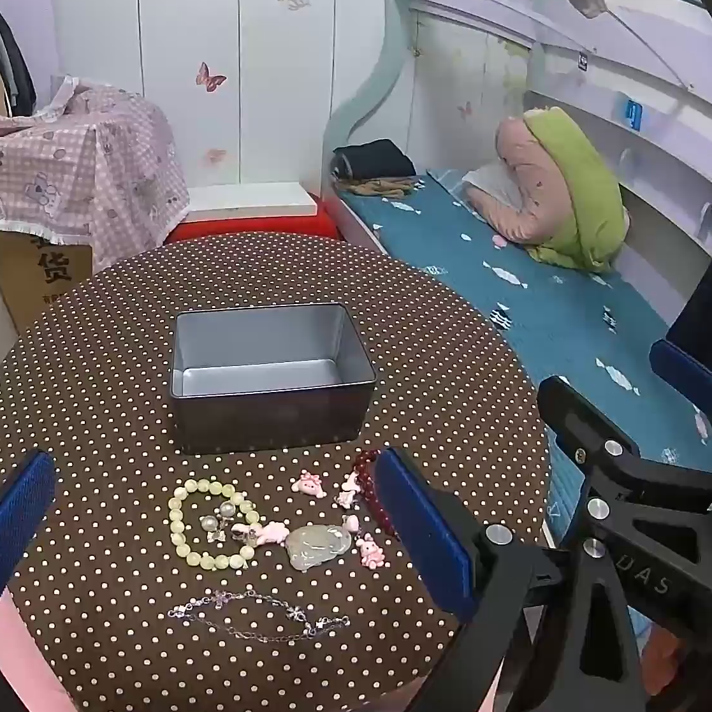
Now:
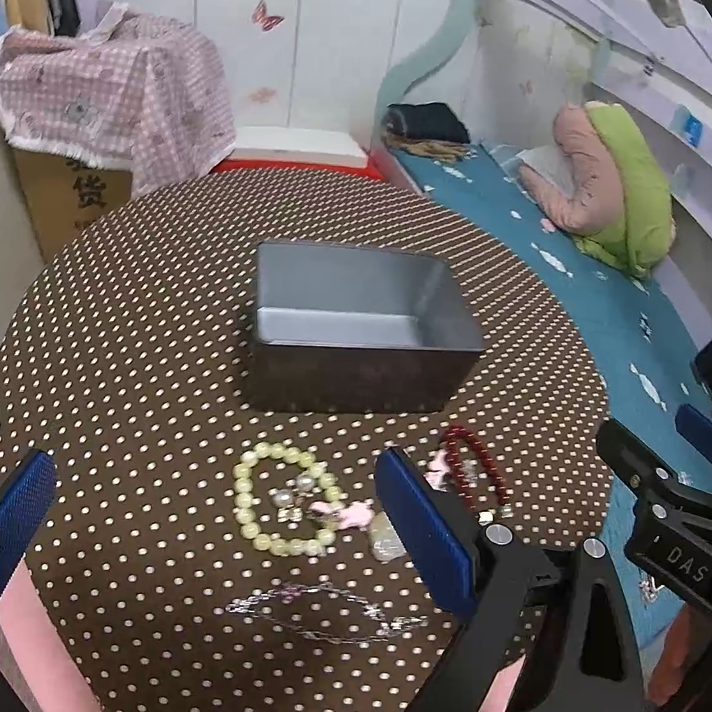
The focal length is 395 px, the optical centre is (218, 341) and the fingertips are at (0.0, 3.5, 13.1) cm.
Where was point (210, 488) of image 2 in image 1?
[150, 519]
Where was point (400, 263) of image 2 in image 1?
[311, 314]
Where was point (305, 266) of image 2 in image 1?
[220, 329]
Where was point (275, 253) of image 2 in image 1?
[191, 322]
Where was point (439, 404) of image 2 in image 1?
[352, 433]
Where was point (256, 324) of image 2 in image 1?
[172, 383]
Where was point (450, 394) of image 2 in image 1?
[363, 422]
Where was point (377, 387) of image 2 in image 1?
[290, 424]
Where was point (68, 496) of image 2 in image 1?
[39, 532]
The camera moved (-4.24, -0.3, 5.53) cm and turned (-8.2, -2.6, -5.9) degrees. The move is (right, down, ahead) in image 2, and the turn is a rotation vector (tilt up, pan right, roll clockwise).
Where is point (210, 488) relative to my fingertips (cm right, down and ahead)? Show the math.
Same point in image 1: (150, 519)
Lens distortion: too large to triangulate
Estimated depth ≈ 22.3 cm
Right of the camera ≈ -0.5 cm
Down from the camera ≈ 8.7 cm
Offset = (right, down, depth) - fingertips = (-0.5, 8.7, 22.3) - (0.0, 3.5, 13.1) = (-0.5, 5.2, 9.2) cm
Would closing now pinch that exact spot? no
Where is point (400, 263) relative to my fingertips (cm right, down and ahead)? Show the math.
Same point in image 1: (311, 314)
Lens distortion: too large to triangulate
Estimated depth ≈ 26.9 cm
Right of the camera ≈ 13.6 cm
Down from the camera ≈ -5.8 cm
Offset = (right, down, depth) - fingertips = (13.6, -5.8, 26.9) - (0.0, 3.5, 13.1) = (13.6, -9.3, 13.8) cm
Would closing now pinch that exact spot? no
